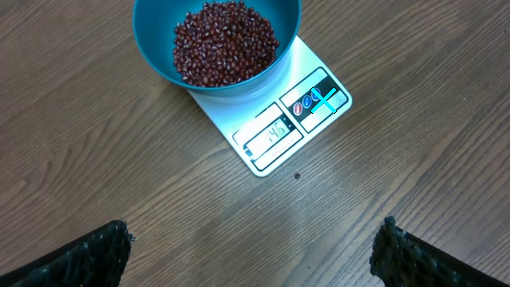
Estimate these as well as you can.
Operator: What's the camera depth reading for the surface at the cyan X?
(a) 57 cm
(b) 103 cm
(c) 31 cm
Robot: c
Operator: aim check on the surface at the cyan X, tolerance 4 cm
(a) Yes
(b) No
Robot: b
